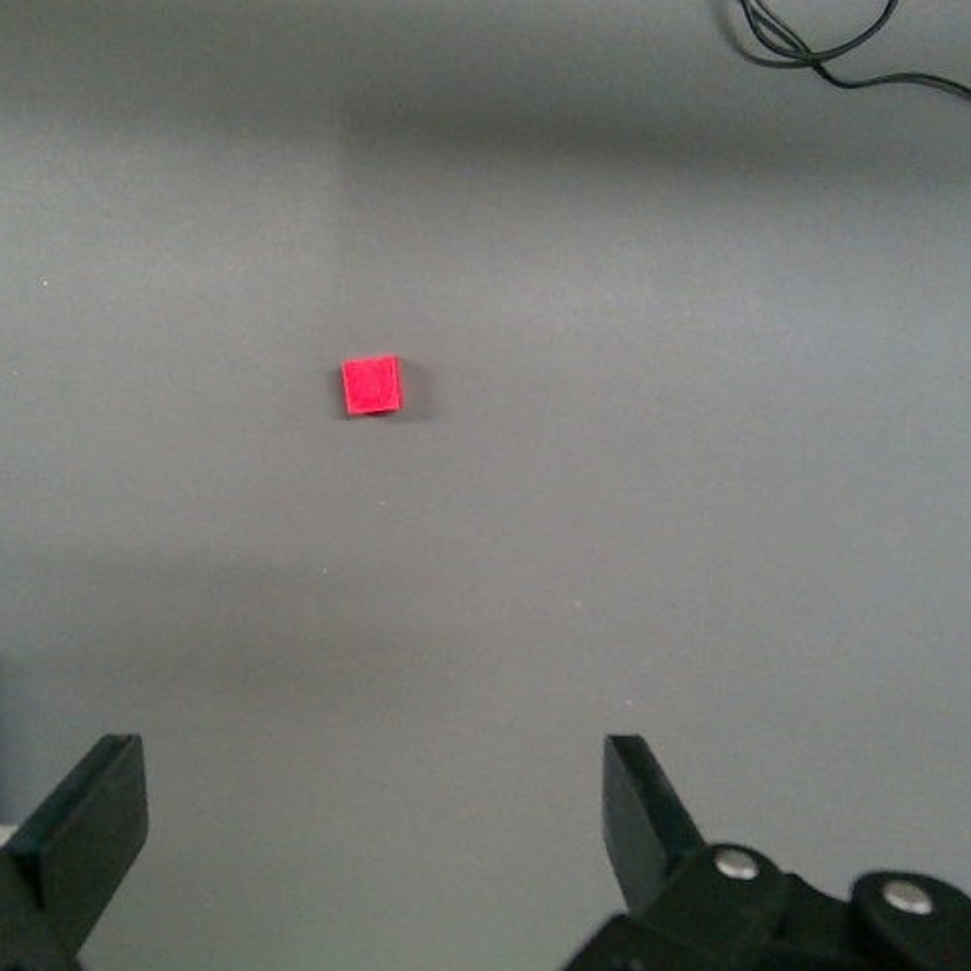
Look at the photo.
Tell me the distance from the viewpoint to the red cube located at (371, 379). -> 56.2 cm
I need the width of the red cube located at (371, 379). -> 3.9 cm
